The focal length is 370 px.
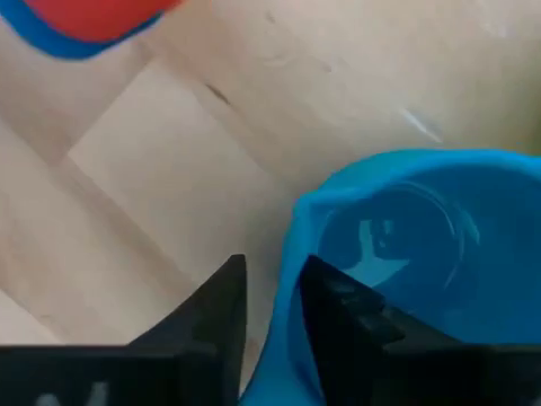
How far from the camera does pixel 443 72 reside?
0.101m

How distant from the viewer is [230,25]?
9.5 cm

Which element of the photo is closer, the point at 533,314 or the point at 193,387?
the point at 193,387

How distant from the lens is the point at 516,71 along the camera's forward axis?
10.2 centimetres

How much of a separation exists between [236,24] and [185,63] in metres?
0.017

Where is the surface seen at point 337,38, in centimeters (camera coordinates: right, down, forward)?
(1.7, -4.3, 9.7)

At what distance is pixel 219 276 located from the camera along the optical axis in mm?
87

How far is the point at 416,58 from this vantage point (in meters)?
0.099

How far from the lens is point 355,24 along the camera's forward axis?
0.317ft

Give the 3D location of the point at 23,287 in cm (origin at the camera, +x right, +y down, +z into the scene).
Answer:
(-8.0, 2.7, 11.1)

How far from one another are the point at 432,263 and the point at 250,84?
7.4 cm

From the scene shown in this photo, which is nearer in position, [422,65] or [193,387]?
[193,387]

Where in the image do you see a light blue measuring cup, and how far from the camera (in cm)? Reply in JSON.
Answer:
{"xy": [426, 259], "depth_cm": 11.0}

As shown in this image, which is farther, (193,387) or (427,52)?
(427,52)

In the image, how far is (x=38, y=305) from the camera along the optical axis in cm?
11.2

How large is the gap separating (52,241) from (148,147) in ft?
0.142

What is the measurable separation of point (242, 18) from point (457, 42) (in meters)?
0.056

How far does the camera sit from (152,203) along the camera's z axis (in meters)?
0.106
